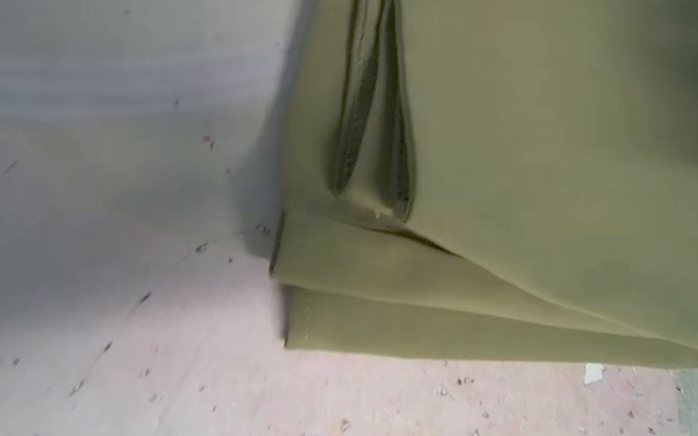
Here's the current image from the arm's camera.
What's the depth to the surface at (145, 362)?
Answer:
6.6 inches
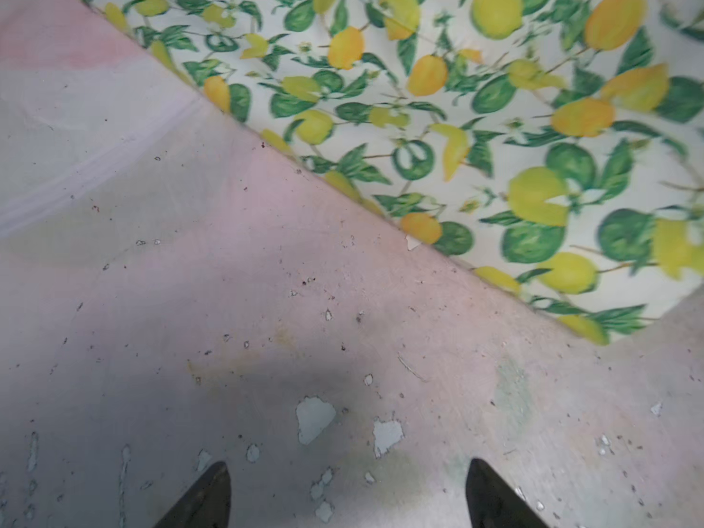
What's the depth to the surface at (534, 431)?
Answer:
5.9 inches
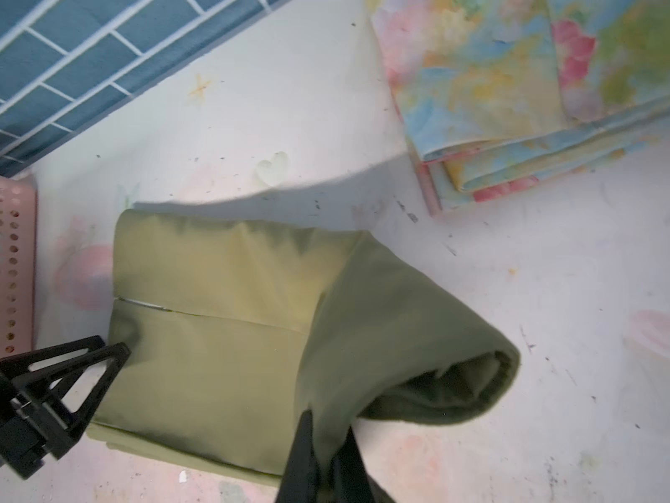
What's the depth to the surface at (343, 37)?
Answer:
10.4 inches
